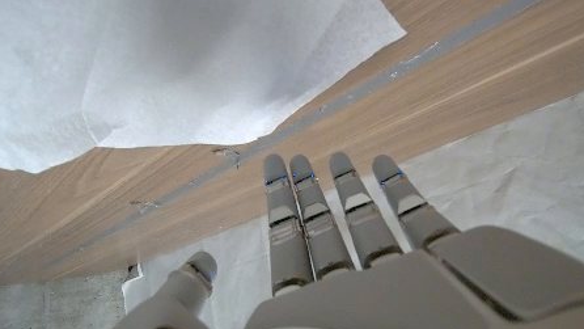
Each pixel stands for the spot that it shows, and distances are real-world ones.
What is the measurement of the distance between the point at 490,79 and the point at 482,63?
41mm

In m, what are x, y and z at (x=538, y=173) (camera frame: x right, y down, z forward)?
(0.317, 0.013, 0.382)

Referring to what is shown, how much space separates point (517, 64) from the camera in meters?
0.290

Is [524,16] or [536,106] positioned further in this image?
[536,106]

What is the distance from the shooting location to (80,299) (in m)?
0.786

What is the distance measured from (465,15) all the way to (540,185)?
284mm

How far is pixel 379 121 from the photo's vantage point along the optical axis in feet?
1.097

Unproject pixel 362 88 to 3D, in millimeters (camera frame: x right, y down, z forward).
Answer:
(61, -59, 263)

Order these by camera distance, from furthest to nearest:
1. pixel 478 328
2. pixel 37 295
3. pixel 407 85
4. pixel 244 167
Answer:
pixel 37 295, pixel 244 167, pixel 407 85, pixel 478 328

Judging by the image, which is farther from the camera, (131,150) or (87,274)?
(87,274)

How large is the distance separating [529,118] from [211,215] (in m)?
0.508

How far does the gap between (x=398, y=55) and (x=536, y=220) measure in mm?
294

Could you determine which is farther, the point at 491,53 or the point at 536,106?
the point at 536,106

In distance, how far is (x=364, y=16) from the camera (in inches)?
7.47

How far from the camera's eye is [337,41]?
0.200m

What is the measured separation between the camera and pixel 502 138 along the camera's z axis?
16.52 inches

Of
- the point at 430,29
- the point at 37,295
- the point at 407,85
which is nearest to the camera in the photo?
the point at 430,29

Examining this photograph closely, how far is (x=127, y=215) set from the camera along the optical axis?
1.364 feet

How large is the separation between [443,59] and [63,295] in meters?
0.999

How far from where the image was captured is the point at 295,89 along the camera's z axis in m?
0.220

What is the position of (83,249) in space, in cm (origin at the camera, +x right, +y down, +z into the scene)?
(-39.7, 15.0, 53.2)

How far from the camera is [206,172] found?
0.345m

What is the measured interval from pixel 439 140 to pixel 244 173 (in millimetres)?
286
